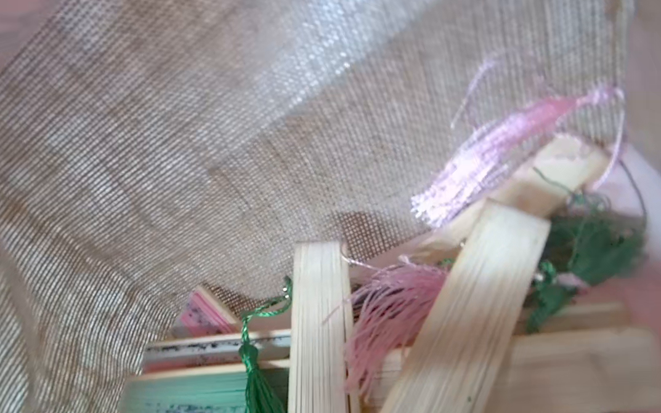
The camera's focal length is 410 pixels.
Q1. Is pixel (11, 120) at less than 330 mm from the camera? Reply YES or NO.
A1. YES

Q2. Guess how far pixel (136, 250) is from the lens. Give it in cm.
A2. 21.4 cm from the camera.

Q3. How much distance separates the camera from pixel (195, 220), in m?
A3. Depth: 0.211 m.

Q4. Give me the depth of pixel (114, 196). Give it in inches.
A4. It's about 7.6 in away.

